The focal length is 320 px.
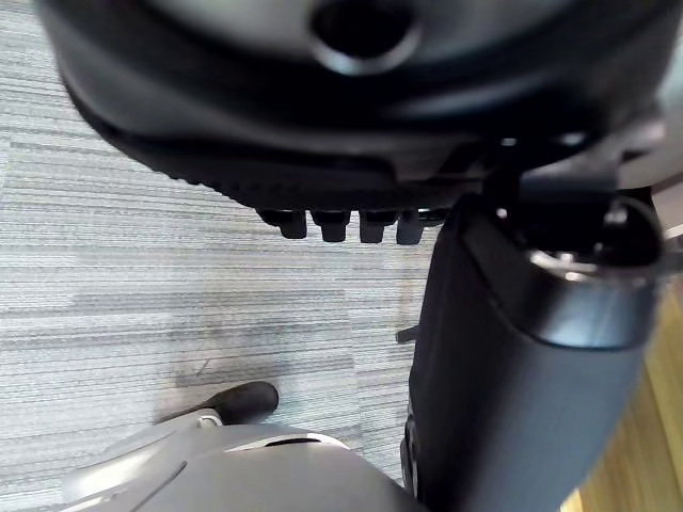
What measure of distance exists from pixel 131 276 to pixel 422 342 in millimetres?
555

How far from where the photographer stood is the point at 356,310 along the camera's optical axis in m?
0.603

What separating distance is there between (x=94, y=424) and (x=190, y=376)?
129 millimetres

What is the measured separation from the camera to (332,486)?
0.246 feet

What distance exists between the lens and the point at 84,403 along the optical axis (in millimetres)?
439

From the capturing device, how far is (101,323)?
0.466m

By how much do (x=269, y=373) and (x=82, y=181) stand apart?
0.420 meters

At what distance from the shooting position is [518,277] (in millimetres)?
40

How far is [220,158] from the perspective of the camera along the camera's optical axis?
5.7 cm

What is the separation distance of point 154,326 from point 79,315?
0.321 feet

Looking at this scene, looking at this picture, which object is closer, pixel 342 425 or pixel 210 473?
pixel 210 473

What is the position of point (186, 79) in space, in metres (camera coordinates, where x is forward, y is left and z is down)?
(0.044, 0.023, -0.026)

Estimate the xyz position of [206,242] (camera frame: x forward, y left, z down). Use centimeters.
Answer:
(53.8, 25.1, -5.0)

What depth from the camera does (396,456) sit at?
561 millimetres

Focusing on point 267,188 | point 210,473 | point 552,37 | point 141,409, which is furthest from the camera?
point 141,409

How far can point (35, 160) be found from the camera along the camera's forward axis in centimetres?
48.1

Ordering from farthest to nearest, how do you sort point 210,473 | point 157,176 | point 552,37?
point 157,176 > point 210,473 > point 552,37

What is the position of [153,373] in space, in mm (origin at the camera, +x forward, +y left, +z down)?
(473, 299, 151)

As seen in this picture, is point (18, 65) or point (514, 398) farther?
point (18, 65)

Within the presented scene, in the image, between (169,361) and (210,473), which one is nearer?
(210,473)

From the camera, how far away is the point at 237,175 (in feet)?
0.201

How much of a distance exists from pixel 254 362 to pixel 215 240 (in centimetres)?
21.6

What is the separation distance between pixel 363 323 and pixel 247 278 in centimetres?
22.6
